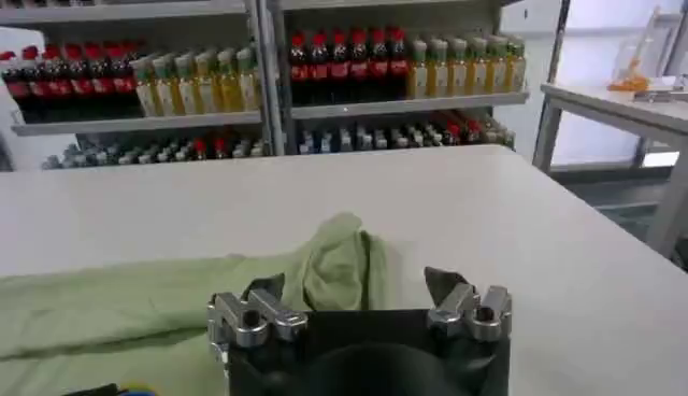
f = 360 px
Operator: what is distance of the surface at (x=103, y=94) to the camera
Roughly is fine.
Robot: 125cm
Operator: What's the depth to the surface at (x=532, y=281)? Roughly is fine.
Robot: 32cm
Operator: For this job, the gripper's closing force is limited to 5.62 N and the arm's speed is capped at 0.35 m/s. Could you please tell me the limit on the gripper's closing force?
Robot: It is 5.62 N.
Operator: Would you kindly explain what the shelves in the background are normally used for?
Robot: Shelves are normally used for storing or displaying items.
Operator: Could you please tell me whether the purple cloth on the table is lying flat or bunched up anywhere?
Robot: The cloth is actually green rather than purple, and it is bunched up at one end.
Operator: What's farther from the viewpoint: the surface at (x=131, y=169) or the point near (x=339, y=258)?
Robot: the surface at (x=131, y=169)
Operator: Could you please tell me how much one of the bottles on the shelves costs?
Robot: I'm sorry, but the photo doesn't show the price of the bottles.
